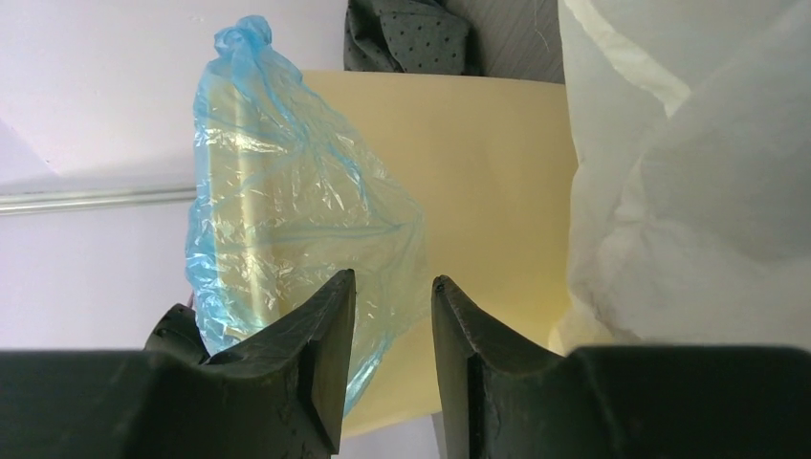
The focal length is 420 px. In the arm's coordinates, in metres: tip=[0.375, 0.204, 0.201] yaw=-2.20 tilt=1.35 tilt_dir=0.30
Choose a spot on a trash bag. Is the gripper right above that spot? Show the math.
Trash bag: at (302, 212)
Where the gripper would land: (770, 245)
Offset right in the picture ≈ -0.022 m
Offset up in the picture ≈ 0.024 m
Picture right, in the arm's axes = (cos(yaw), sin(yaw)) = (cos(-2.20), sin(-2.20)) = (-0.589, -0.808)
Picture up, in the arm's axes = (-sin(yaw), cos(yaw)) = (0.808, -0.589)
Move = offset right × picture right + offset up × picture up = -0.022 × (-0.589, -0.808) + 0.024 × (0.808, -0.589) = (0.032, 0.004) m
New position = tip + move = (0.375, 0.204) + (0.032, 0.004) = (0.407, 0.208) m
Distance to move = √(0.032² + 0.004²) = 0.032 m
Lined up (within 0.02 m)? 0.032 ≥ 0.02, so no
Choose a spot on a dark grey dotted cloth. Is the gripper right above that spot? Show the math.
Dark grey dotted cloth: at (406, 37)
Where the gripper would land: (770, 245)
Offset right in the picture ≈ -0.340 m
Offset up in the picture ≈ 0.151 m
Picture right, in the arm's axes = (cos(yaw), sin(yaw)) = (cos(-2.20), sin(-2.20)) = (-0.589, -0.808)
Picture up, in the arm's axes = (-sin(yaw), cos(yaw)) = (0.808, -0.589)
Move = offset right × picture right + offset up × picture up = -0.340 × (-0.589, -0.808) + 0.151 × (0.808, -0.589) = (0.322, 0.186) m
New position = tip + move = (0.375, 0.204) + (0.322, 0.186) = (0.697, 0.390) m
Distance to move = √(0.322² + 0.186²) = 0.372 m
Lined up (within 0.02 m)? 0.372 ≥ 0.02, so no
